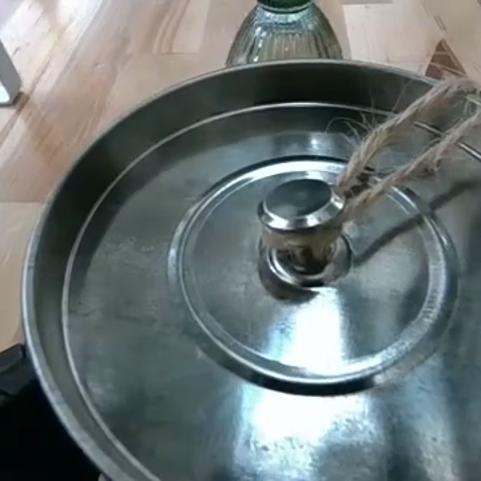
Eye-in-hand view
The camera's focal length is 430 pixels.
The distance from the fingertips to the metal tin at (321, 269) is 2.1 centimeters.
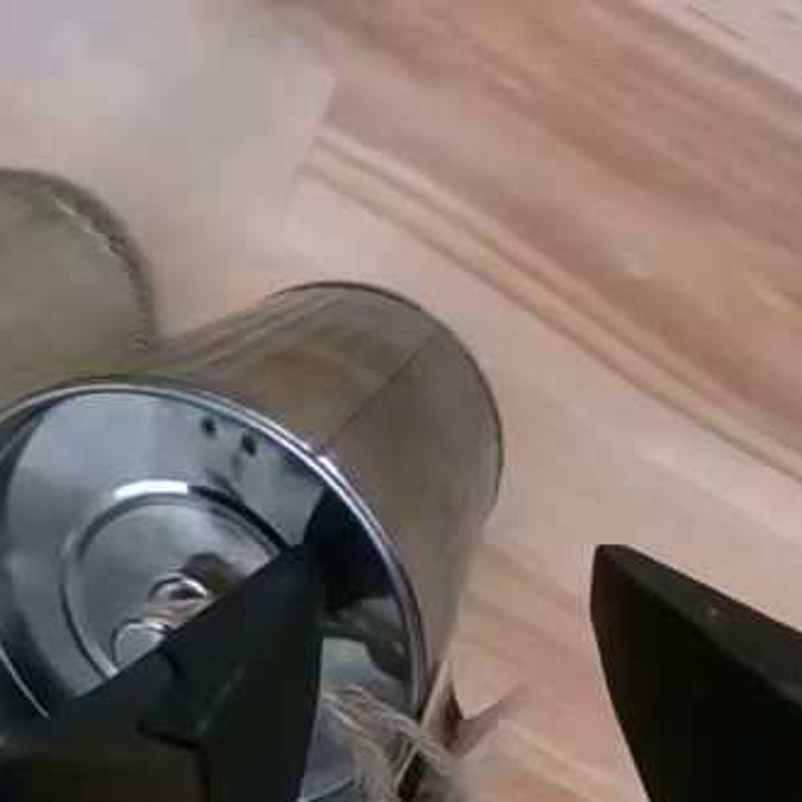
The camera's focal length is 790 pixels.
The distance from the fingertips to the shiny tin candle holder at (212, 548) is 3.8 centimeters.
